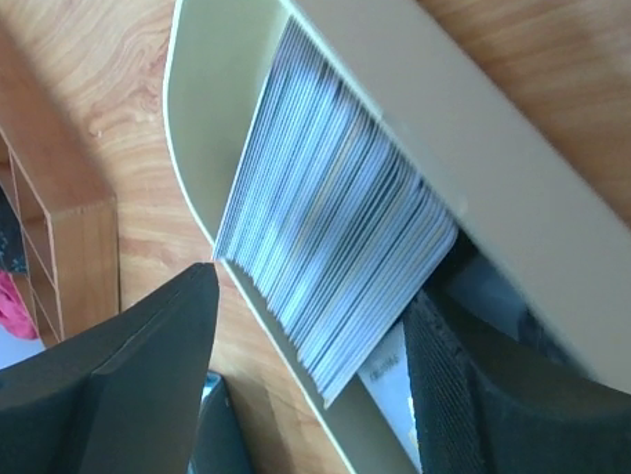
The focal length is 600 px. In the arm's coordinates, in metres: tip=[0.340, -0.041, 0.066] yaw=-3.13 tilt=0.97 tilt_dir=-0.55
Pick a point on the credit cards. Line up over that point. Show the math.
Credit cards: pixel (336, 242)
Spot straight below the gripper: (333, 264)
Offset right in the picture ~ 0.001 m
Offset up in the picture ~ 0.007 m
Picture right, in the arm's axes = (cos(yaw), sin(yaw)) = (cos(-3.13), sin(-3.13)) = (-1.000, -0.012)
Picture up, in the arm's axes = (-sin(yaw), cos(yaw)) = (0.012, -1.000)
Move = offset right * picture right + offset up * picture up = 0.001 * (-1.000, -0.012) + 0.007 * (0.012, -1.000) = (-0.001, -0.007) m
Target = tip + move = (0.340, -0.041) + (-0.001, -0.007) = (0.339, -0.048) m
Length of the move = sqrt((-0.001)**2 + (-0.007)**2) = 0.007 m
Lined up already (within 0.02 m)? 0.007 < 0.02, so yes
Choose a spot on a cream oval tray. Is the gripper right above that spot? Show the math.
Cream oval tray: pixel (522, 185)
Spot straight below the gripper: (333, 264)
Offset right in the picture ~ 0.042 m
Offset up in the picture ~ 0.033 m
Picture right, in the arm's axes = (cos(yaw), sin(yaw)) = (cos(-3.13), sin(-3.13)) = (-1.000, -0.012)
Picture up, in the arm's axes = (-sin(yaw), cos(yaw)) = (0.012, -1.000)
Move = offset right * picture right + offset up * picture up = 0.042 * (-1.000, -0.012) + 0.033 * (0.012, -1.000) = (-0.042, -0.034) m
Target = tip + move = (0.340, -0.041) + (-0.042, -0.034) = (0.298, -0.075) m
Length of the move = sqrt((-0.042)**2 + (-0.034)**2) = 0.054 m
Lined up (within 0.02 m)? 0.054 >= 0.02, so no
